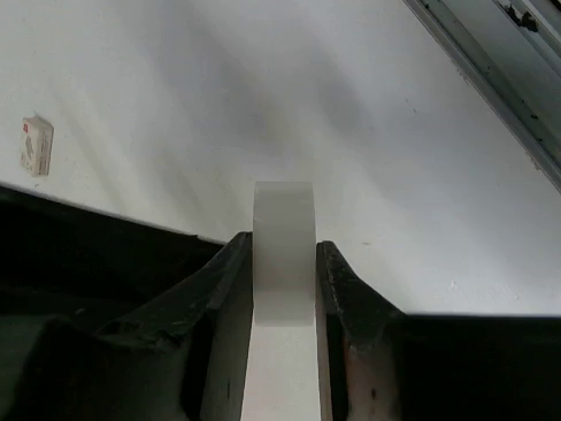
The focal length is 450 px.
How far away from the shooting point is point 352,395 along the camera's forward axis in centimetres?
5.5

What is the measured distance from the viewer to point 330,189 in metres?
0.30

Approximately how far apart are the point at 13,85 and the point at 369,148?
16.16 inches

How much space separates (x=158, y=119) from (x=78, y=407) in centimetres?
35.4

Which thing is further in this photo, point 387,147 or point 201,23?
point 201,23

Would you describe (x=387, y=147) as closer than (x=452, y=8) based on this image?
No

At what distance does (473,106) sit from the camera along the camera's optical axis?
240 millimetres

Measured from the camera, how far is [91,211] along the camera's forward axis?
13.8 centimetres

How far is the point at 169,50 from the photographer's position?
1.167ft

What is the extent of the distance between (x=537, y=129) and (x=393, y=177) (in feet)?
0.27

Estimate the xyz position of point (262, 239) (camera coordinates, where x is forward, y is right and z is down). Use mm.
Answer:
(143, -5, 9)

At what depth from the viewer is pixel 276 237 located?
0.14 meters

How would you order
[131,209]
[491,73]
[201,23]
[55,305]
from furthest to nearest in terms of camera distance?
[131,209], [201,23], [491,73], [55,305]

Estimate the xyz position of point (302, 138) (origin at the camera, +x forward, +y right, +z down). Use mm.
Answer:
(302, 15, -48)

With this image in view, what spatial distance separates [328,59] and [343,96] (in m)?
0.03

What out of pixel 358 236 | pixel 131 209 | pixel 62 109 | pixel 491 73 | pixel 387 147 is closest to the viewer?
pixel 491 73

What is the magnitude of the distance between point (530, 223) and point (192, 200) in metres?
0.24

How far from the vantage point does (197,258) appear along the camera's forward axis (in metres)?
0.15

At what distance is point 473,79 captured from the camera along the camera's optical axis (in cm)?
23.8

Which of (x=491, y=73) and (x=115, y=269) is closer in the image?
(x=115, y=269)

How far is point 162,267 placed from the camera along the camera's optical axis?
0.15 m

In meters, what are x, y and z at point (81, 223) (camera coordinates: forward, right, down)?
(0.136, -0.059, 0.004)

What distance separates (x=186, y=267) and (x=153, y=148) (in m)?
0.25
